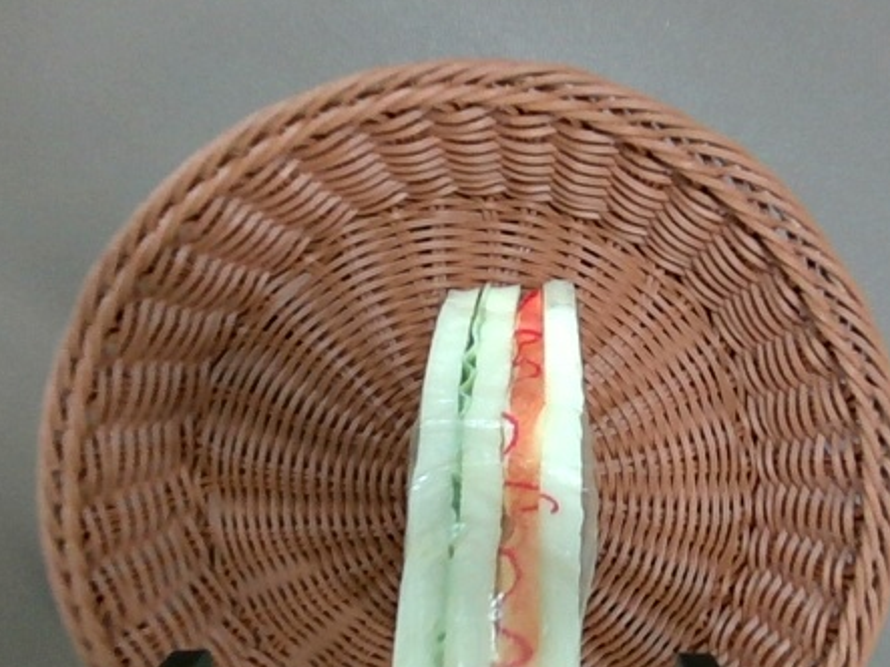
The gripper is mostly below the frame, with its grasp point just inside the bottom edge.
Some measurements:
Moving forward 90 mm along where it's aimed, does the hand stay short of the sandwich @ (499, 525)?
1. Yes
2. No
=> 2
From the camera's perspective on the wrist, up or down to point at the sandwich @ (499, 525)?
1. up
2. down
=> 1
Which side of the fingers is the sandwich @ (499, 525) on, and how far over?
=> Right 10 mm.
